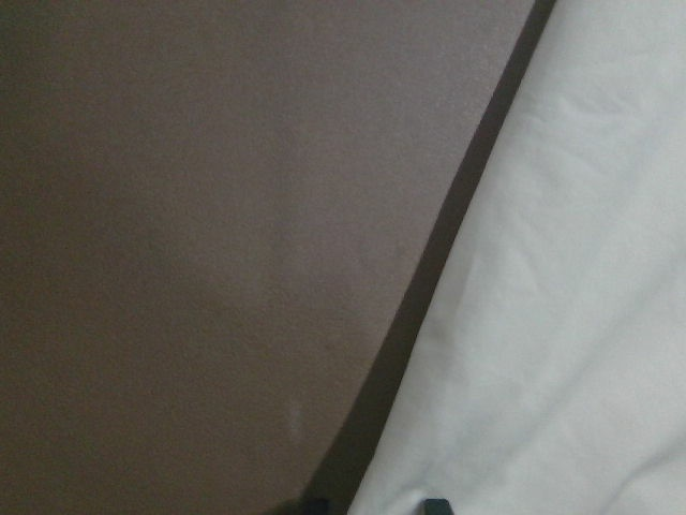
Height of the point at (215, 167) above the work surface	0 millimeters
